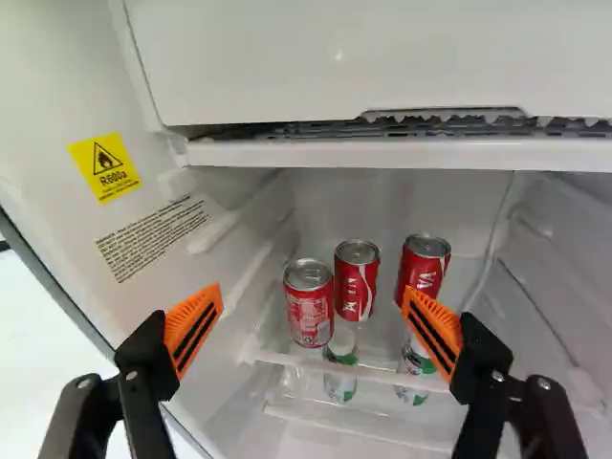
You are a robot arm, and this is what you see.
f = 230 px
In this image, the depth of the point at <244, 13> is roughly 0.107 metres.
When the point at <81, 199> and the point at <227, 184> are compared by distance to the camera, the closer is the point at <81, 199>.
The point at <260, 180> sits 0.306 metres from the camera.
